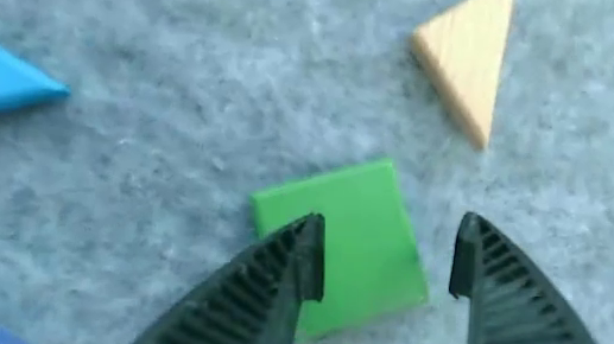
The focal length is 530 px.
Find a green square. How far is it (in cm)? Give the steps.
Pixel: (374, 272)
Edge pixels: (319, 175), (362, 323)
Size in the image = sqrt((362 - 319)^2 + (323 - 175)^2) = 154 px
Physical size: about 3.6 cm
Distance from the camera = focal length * physical size / size in the image = 530 * 3.6 / 154 = 12.4 cm
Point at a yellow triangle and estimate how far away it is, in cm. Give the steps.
Pixel: (459, 46)
Edge pixels: (411, 44), (501, 60)
Size in the image = sqrt((501 - 411)^2 + (60 - 44)^2) = 91 px
Physical size: about 2.3 cm
Distance from the camera = focal length * physical size / size in the image = 530 * 2.3 / 91 = 13.4 cm
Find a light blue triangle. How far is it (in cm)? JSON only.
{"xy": [2, 82], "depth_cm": 11.7}
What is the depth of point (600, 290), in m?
0.142
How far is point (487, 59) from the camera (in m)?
0.135
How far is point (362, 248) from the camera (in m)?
0.126
